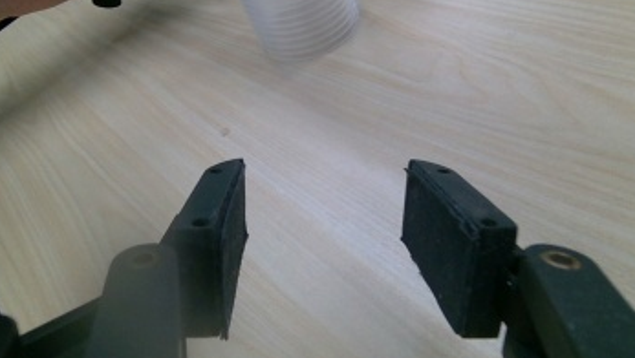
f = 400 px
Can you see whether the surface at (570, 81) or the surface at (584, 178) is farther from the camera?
the surface at (570, 81)

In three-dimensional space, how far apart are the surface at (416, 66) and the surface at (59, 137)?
24.8cm

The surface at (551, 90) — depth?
18.2cm

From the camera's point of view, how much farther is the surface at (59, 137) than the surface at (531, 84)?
8.7cm

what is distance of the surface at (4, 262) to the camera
21.8cm

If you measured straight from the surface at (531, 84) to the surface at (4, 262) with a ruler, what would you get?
29.6cm

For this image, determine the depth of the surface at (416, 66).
21.2cm

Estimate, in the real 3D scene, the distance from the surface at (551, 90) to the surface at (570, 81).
0.9cm

